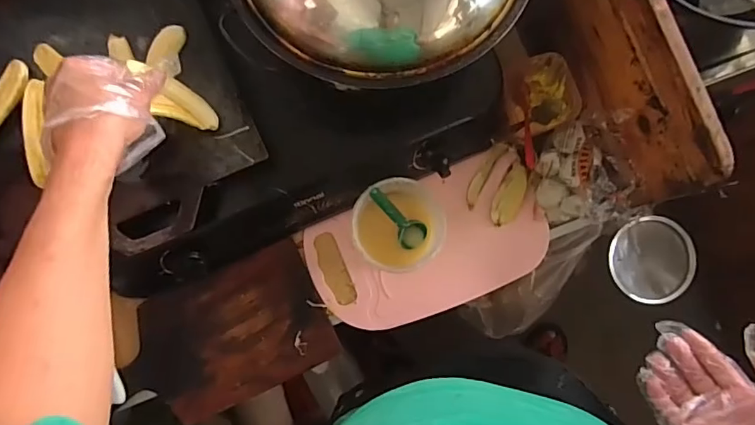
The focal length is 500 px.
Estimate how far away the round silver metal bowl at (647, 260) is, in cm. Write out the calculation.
Edge pixels: (652, 215), (652, 305)
True span ≈ 12.1 cm
Span in the image = 305 - 215 = 90 px
Distance = focal length × true span / span in the image = 500 × 12.1 / 90 = 67.2 cm
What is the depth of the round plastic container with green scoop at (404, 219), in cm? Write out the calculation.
Edge pixels: (398, 177), (398, 272)
True span ≈ 12.6 cm
Span in the image = 272 - 177 = 95 px
Distance = focal length × true span / span in the image = 500 × 12.6 / 95 = 66.3 cm
